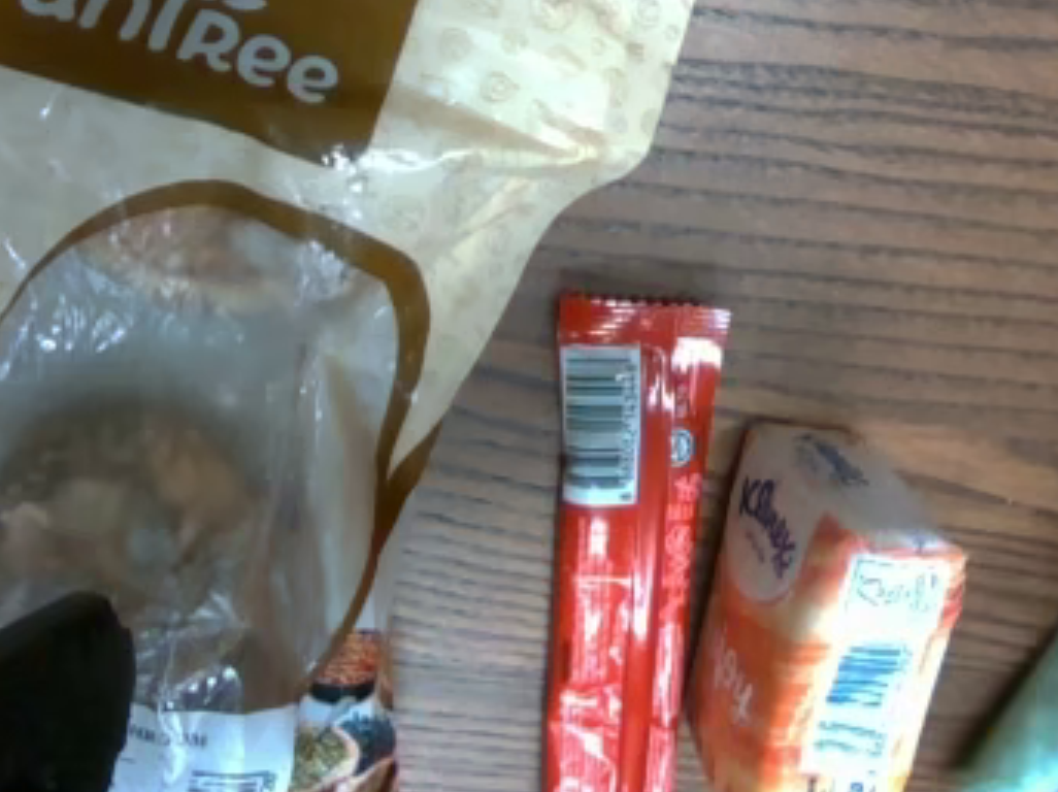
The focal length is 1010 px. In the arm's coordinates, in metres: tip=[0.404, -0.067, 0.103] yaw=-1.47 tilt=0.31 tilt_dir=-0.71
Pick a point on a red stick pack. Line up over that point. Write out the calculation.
Red stick pack: at (635, 351)
Where the gripper would land: (510, 335)
Gap right in the picture ≈ 0.023 m
Gap up in the picture ≈ -0.002 m
Picture right, in the arm's axes = (cos(yaw), sin(yaw)) = (cos(-1.47), sin(-1.47)) = (0.101, -0.995)
Picture up, in the arm's axes = (-sin(yaw), cos(yaw)) = (0.995, 0.101)
Move = gap right * picture right + gap up * picture up = 0.023 * (0.101, -0.995) + (-0.002) * (0.995, 0.101) = (0.000, -0.023) m
New position = tip + move = (0.404, -0.067) + (0.000, -0.023) = (0.404, -0.090) m
Distance to move = sqrt(0.000^2 + (-0.023)^2) = 0.023 m
Lined up already (within 0.02 m)? 0.023 >= 0.02, so no
